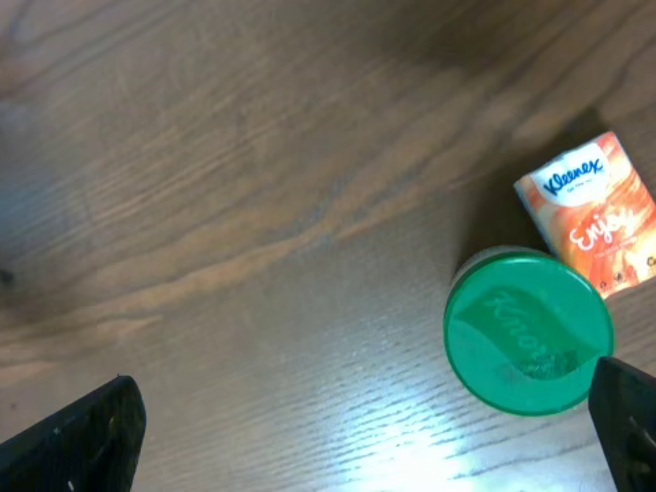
Q: distance between point (x=495, y=186) and point (x=637, y=360)?
A) 12.3 cm
B) 7.3 cm
C) 20.5 cm
Answer: A
How far would I have to move to get from point (x=274, y=189) to point (x=500, y=369) in a straight line?
A) 31.7 cm
B) 10.3 cm
C) 5.9 cm
D) 18.1 cm
Answer: D
how about point (x=495, y=186), is it farther than 10 cm from the camera
A) No
B) Yes
Answer: B
how far away is point (x=645, y=369) from the camera in this shot
A) 23.0 cm
B) 35.6 cm
Answer: A
distance from camera to point (x=637, y=360)?
A) 23.1 cm
B) 36.6 cm
C) 58.0 cm
D) 14.6 cm
Answer: A
Does the gap between the lens and point (x=324, y=249) exceed 64 cm?
A) Yes
B) No
Answer: B
Let me know the depth of point (x=500, y=369).
A) 17.2 cm
B) 43.7 cm
C) 27.4 cm
Answer: A
Estimate the distance between the camera and point (x=274, y=189).
A) 15.8 cm
B) 29.3 cm
C) 54.0 cm
D) 8.6 cm
Answer: B
